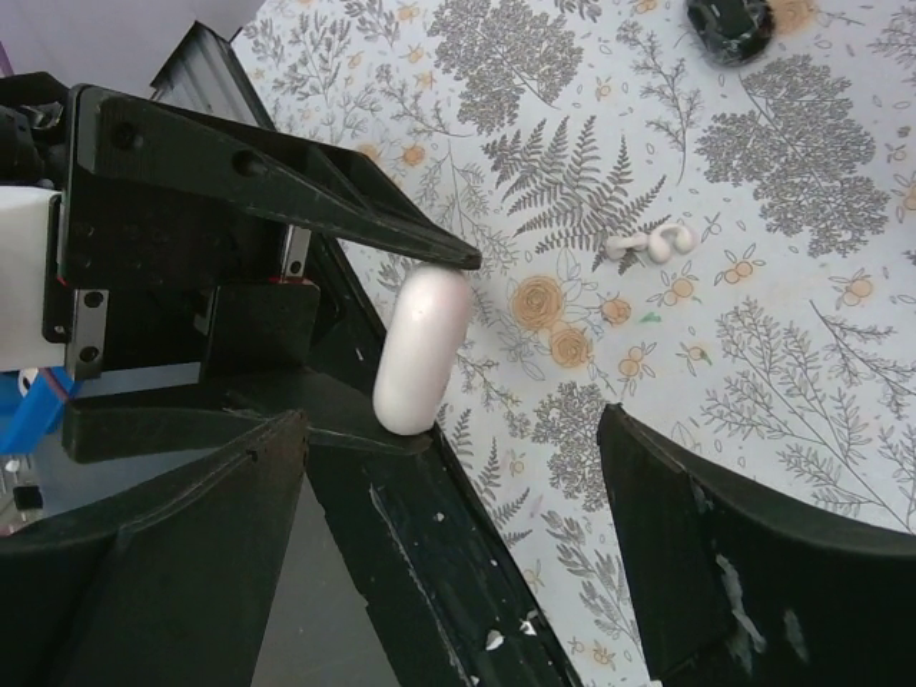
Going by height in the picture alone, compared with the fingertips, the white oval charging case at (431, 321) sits higher.
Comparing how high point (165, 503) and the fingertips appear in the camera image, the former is lower.
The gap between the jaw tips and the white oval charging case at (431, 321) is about 5 centimeters.
